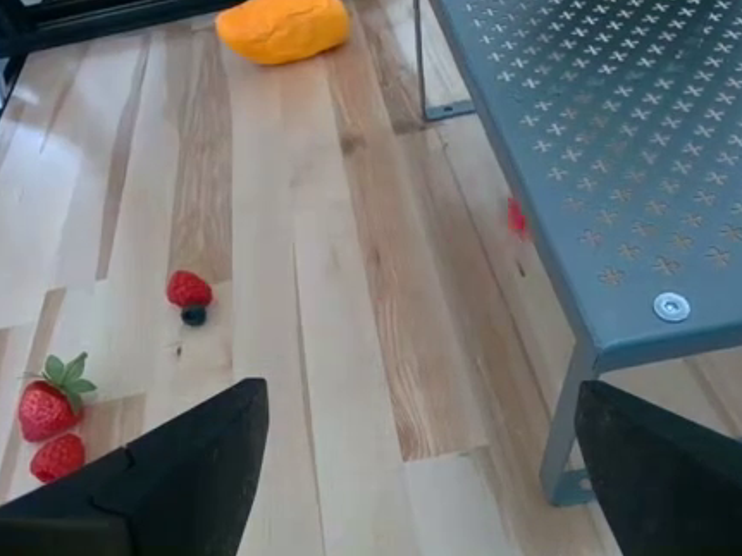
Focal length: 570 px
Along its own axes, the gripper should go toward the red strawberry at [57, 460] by 7 inches left and 5 inches down.
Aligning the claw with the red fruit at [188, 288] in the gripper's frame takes 5 inches left and 2 inches down.
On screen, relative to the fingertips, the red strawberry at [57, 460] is lower.
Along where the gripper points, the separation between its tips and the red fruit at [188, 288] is 9 inches.
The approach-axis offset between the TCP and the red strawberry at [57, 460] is 6 inches.
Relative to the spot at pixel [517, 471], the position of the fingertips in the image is higher.
